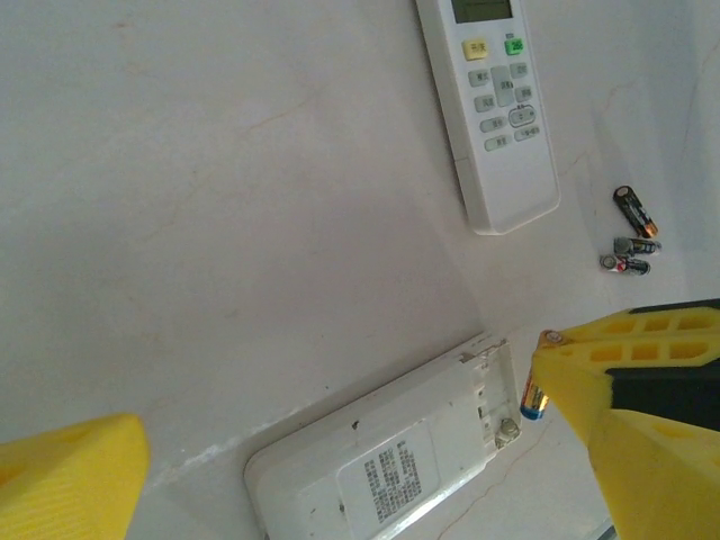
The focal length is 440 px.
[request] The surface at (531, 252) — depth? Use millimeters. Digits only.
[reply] 229
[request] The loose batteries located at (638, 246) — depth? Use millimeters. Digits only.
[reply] 273
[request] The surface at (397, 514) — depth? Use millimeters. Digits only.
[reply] 164
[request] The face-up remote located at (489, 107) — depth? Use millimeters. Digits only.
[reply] 186
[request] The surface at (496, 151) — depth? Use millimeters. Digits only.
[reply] 190
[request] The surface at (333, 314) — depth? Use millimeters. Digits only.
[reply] 166
